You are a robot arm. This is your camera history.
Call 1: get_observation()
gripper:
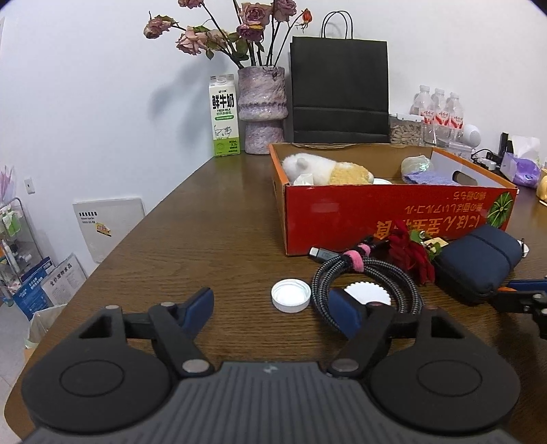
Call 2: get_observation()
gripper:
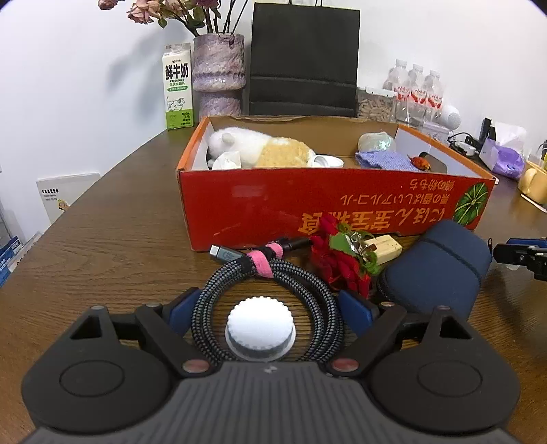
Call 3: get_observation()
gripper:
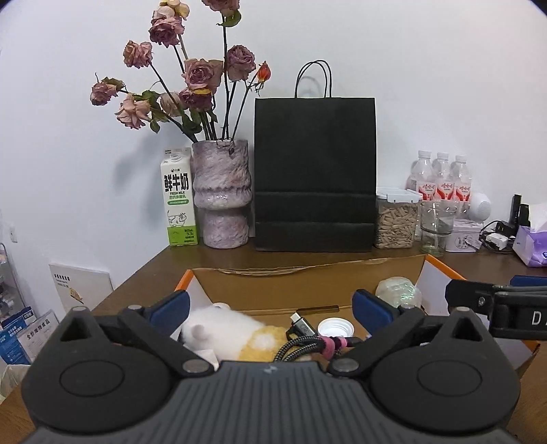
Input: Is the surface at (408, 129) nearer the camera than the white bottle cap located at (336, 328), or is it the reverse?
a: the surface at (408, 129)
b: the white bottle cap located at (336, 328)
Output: b
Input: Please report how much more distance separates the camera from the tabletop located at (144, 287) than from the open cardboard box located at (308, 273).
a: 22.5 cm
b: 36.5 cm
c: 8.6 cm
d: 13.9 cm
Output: c
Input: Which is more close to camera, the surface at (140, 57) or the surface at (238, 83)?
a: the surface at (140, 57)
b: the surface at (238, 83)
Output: a
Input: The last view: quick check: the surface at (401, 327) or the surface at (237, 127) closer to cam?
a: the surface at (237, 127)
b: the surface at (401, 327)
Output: b
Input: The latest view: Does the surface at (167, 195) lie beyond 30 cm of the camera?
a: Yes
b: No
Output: a
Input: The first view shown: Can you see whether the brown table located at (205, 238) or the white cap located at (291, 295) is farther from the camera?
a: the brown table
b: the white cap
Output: a
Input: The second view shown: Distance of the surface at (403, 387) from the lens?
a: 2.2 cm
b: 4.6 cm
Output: b
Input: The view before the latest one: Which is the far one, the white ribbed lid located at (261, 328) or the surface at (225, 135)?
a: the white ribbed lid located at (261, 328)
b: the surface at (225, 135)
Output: b
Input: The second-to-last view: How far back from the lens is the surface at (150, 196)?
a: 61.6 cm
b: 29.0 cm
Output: b
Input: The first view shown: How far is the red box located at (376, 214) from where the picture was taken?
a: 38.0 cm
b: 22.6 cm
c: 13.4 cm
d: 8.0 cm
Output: b
